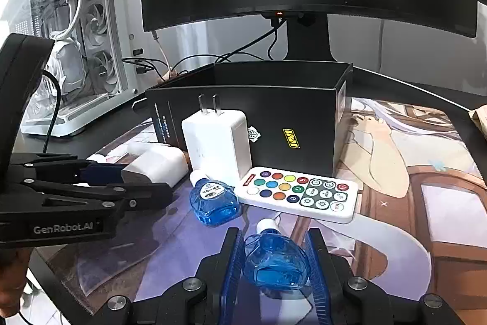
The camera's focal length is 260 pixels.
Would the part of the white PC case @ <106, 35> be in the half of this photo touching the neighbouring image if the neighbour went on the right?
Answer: no
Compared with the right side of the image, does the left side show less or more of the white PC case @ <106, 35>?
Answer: more
